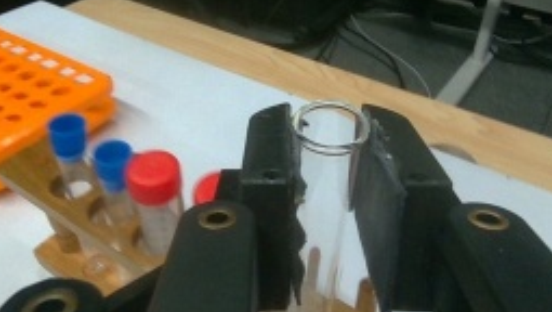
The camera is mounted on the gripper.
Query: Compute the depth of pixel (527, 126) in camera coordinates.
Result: 1.410 m from the camera.
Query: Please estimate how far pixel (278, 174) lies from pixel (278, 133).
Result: It comes to 0.014 m.
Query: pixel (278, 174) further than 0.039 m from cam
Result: yes
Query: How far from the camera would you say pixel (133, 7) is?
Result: I'd say 0.641 m.
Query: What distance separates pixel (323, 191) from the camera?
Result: It's roughly 0.094 m from the lens.
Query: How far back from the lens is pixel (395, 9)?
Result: It's about 2.041 m away.
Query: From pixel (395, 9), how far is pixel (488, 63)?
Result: Close to 0.545 m.
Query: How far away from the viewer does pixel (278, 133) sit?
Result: Maybe 0.092 m.
